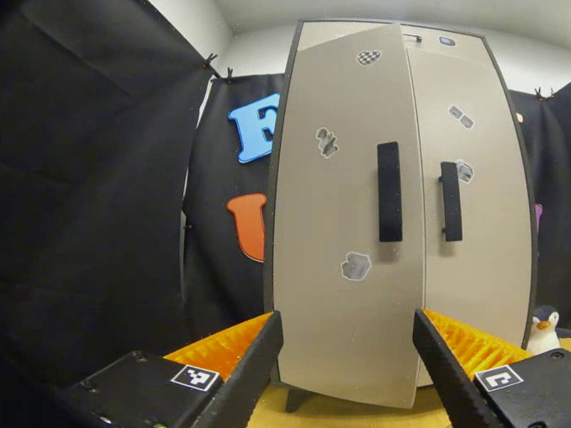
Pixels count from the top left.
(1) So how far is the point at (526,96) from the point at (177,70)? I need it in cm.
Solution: 152.6
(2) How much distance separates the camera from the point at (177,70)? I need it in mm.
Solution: 873
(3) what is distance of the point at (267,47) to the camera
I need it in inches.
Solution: 76.5
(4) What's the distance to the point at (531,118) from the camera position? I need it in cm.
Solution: 72.3
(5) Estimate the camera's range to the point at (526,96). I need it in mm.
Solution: 723
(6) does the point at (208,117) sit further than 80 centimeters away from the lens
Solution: yes
